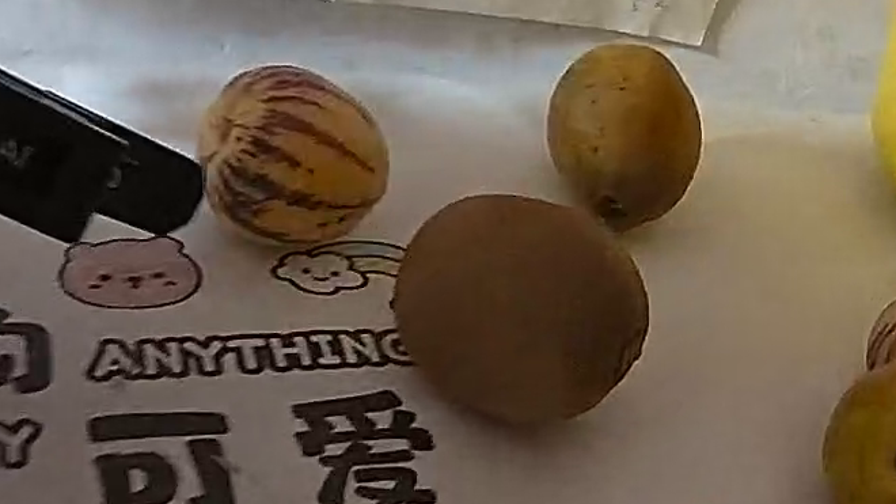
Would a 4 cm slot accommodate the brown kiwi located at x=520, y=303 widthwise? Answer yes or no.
No
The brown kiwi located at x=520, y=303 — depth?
23 cm
